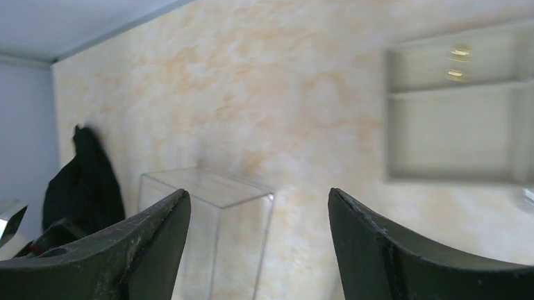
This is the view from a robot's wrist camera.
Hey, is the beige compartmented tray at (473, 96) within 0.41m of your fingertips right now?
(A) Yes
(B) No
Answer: (A)
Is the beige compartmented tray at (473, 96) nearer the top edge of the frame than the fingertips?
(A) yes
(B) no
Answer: (A)
